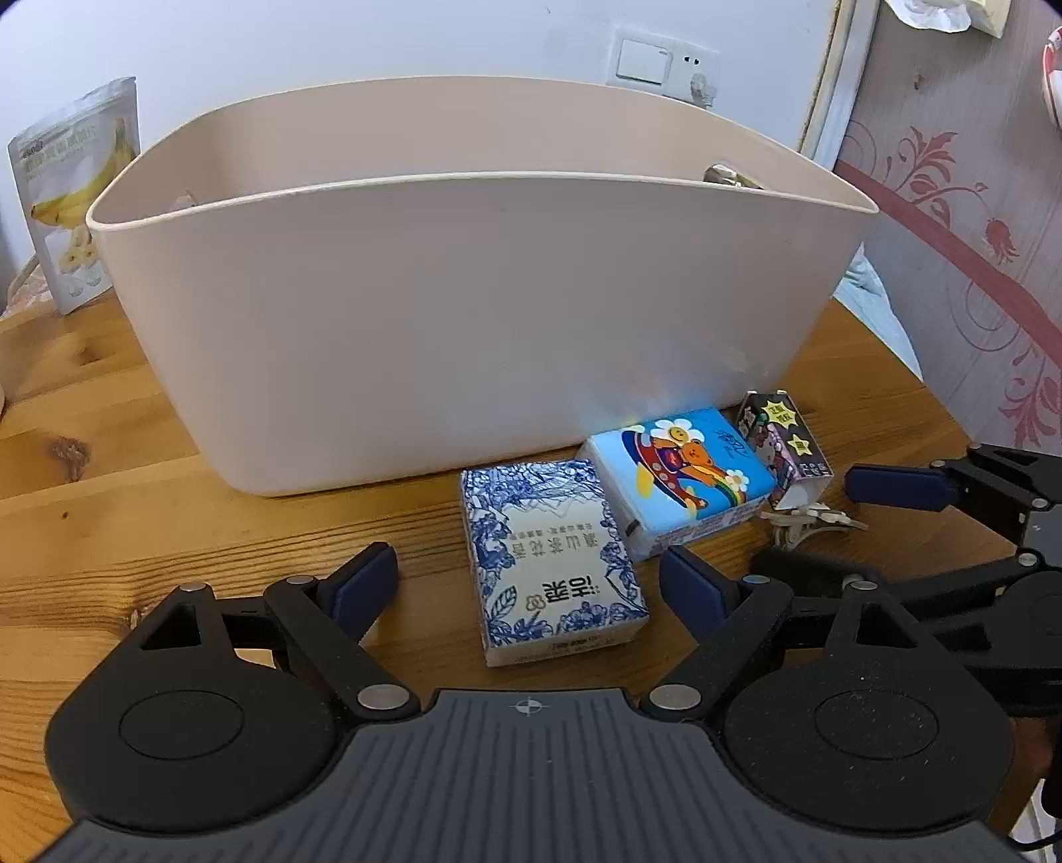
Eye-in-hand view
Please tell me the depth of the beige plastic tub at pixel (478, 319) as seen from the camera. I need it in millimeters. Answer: 126
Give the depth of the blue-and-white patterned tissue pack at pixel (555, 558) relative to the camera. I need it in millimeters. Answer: 146
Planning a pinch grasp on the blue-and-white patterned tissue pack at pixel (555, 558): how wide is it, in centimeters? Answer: 4.8
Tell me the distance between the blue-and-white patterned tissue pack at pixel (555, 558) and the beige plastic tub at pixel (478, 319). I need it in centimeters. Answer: 7.3
